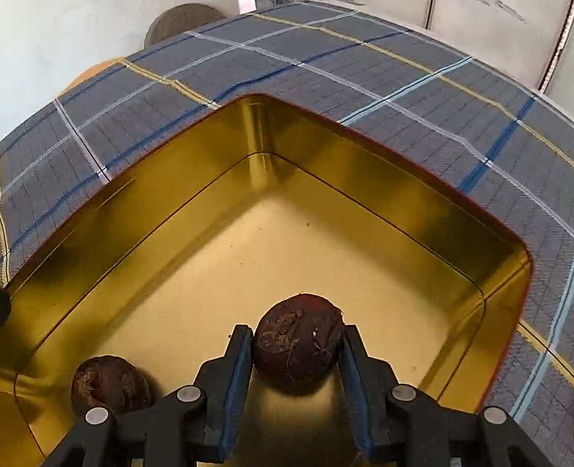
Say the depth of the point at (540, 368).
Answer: Somewhere near 11.7cm.
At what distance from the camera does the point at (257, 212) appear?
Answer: Depth: 18.3cm.
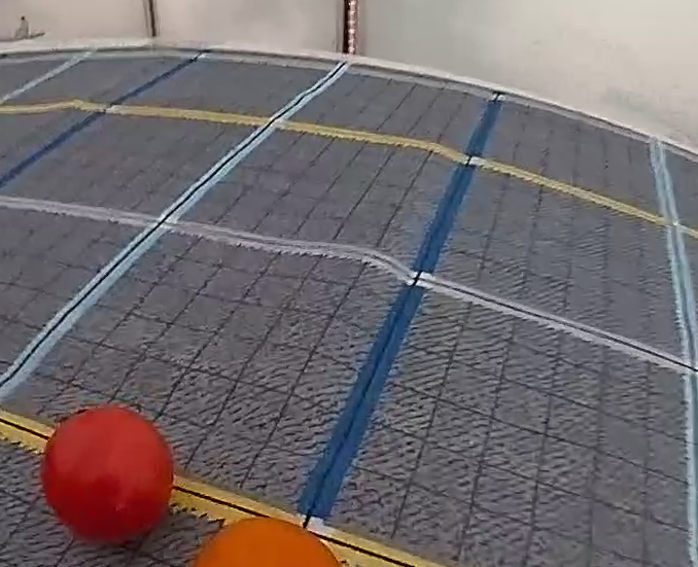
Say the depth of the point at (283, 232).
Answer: Somewhere near 24.2cm.
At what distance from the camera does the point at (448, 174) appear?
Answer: Depth: 29.3cm.
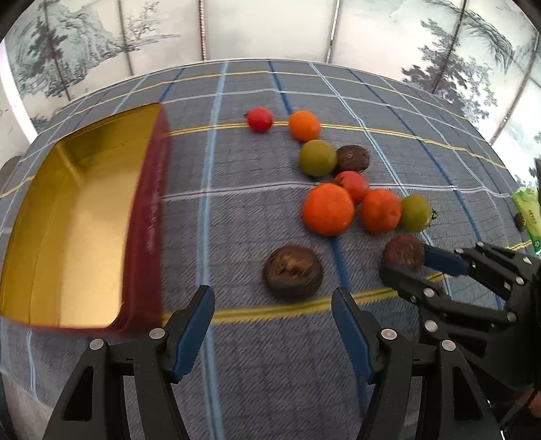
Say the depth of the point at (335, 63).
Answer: Somewhere near 72.0cm.
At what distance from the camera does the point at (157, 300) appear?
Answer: Depth: 13.0cm.
